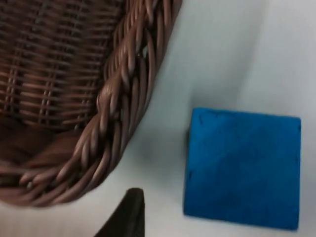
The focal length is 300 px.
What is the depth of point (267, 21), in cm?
20.1
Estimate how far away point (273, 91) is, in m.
0.191
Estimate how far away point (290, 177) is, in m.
0.131
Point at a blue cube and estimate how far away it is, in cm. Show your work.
Position in the image: (242, 168)
Edge pixels: (186, 163), (299, 174)
Apparent size = sqrt((299 - 186)^2 + (174 - 163)^2) = 114 px
Real size: about 4.9 cm
Depth = focal length * real size / apparent size = 300 * 4.9 / 114 = 12.9 cm
